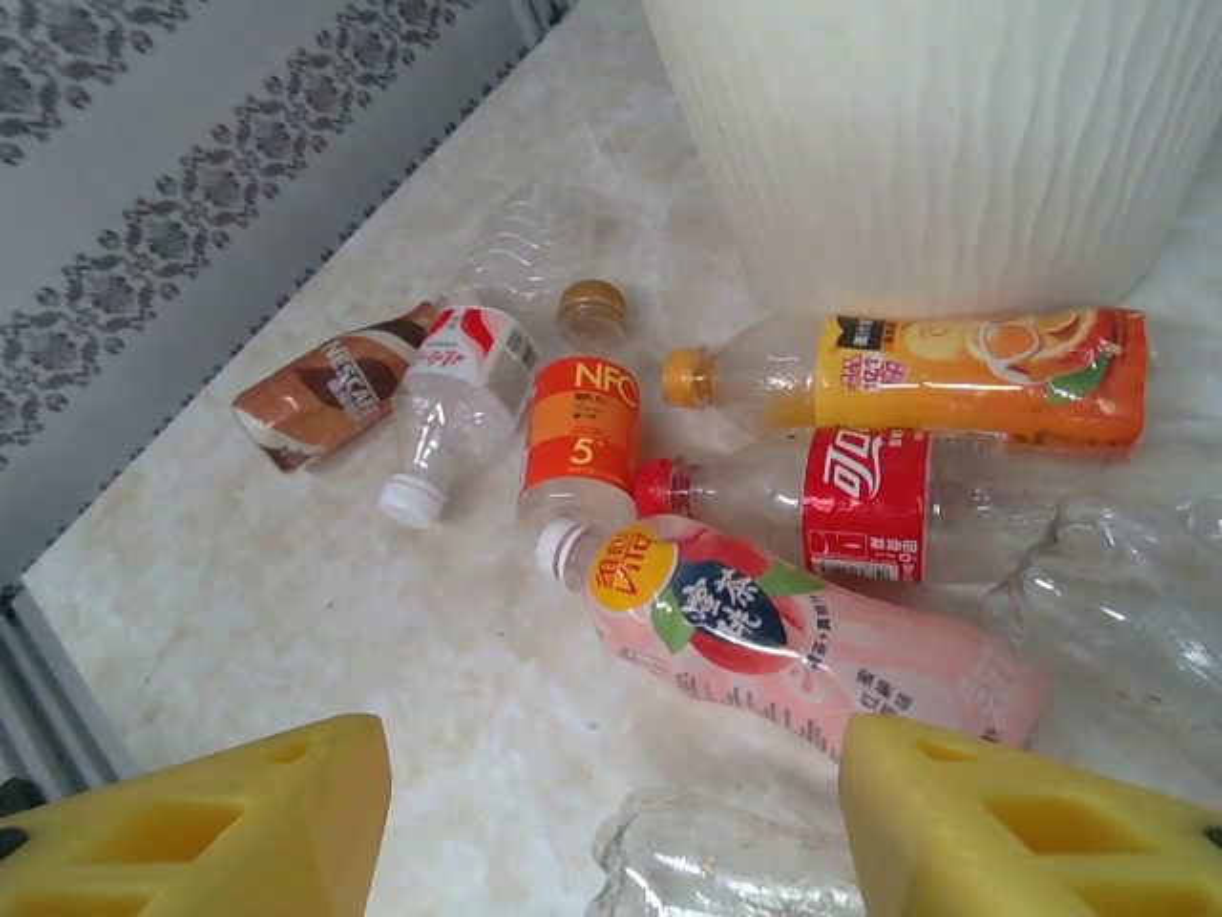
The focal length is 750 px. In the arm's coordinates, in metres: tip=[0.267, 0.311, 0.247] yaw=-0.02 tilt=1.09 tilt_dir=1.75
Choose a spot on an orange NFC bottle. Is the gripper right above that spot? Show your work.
Orange NFC bottle: pixel (583, 419)
Where the gripper would land: (837, 899)
Gap right in the image ≈ -0.079 m
Gap up in the image ≈ 0.198 m
Image right, in the arm's axes = (cos(yaw), sin(yaw)) = (cos(-0.02), sin(-0.02)) = (1.000, -0.020)
Image up, in the arm's axes = (-sin(yaw), cos(yaw)) = (0.020, 1.000)
Move = gap right · image right + gap up · image up = -0.079 · (1.000, -0.020) + 0.198 · (0.020, 1.000) = (-0.075, 0.200) m
Goal = tip + move = (0.267, 0.311) + (-0.075, 0.200) = (0.192, 0.511) m
Length of the move = √((-0.075)² + 0.200²) = 0.214 m
Lined up (within 0.02 m)? 0.214 ≥ 0.02, so no
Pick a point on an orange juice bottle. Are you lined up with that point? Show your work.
Orange juice bottle: pixel (1051, 377)
Where the gripper would land: (837, 899)
Gap right in the image ≈ 0.117 m
Gap up in the image ≈ 0.168 m
Image right, in the arm's axes = (cos(yaw), sin(yaw)) = (cos(-0.02), sin(-0.02)) = (1.000, -0.020)
Image up, in the arm's axes = (-sin(yaw), cos(yaw)) = (0.020, 1.000)
Move = gap right · image right + gap up · image up = 0.117 · (1.000, -0.020) + 0.168 · (0.020, 1.000) = (0.120, 0.166) m
Goal = tip + move = (0.267, 0.311) + (0.120, 0.166) = (0.387, 0.477) m
Length of the move = √(0.120² + 0.166²) = 0.205 m
Lined up (within 0.02 m)? 0.205 ≥ 0.02, so no
